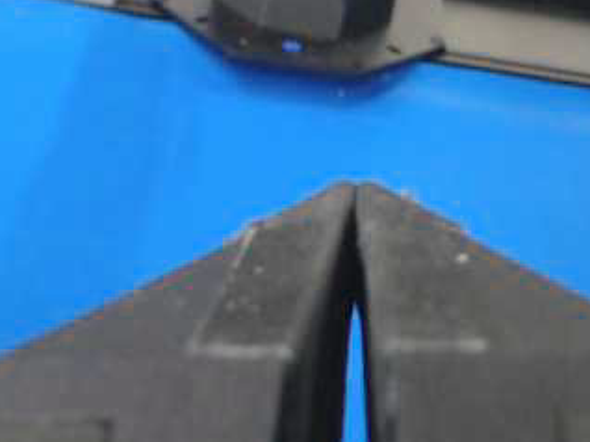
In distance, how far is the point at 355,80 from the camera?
2.486 feet

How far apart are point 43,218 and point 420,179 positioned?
0.699 feet

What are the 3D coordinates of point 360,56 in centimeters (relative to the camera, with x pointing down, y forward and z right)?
(-10.4, 76.2, 4.2)

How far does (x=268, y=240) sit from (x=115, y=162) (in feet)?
1.76

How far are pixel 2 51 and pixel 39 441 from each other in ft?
2.20

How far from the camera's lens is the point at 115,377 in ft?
0.29

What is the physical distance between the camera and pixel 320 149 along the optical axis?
696 millimetres

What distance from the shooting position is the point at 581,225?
0.68 m

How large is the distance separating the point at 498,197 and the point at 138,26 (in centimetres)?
25.9

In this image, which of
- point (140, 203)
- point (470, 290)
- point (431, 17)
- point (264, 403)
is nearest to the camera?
point (264, 403)

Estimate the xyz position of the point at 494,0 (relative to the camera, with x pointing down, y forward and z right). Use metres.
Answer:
(-0.165, 0.892, 0.149)

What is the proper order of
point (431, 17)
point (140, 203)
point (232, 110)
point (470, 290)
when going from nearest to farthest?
point (470, 290) < point (140, 203) < point (232, 110) < point (431, 17)

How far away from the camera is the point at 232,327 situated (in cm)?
9.9

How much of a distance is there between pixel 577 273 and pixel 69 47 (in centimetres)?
33.3

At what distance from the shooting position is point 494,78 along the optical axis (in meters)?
0.79

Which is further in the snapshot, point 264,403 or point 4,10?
point 4,10

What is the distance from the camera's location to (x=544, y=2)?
2.969ft

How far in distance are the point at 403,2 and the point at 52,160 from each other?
296 mm

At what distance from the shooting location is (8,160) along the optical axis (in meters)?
0.64

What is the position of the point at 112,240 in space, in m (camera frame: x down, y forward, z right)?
(0.009, 0.602, -0.090)

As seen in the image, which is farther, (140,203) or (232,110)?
(232,110)

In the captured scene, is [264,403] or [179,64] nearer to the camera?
[264,403]

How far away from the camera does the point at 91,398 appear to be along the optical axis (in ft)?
0.28
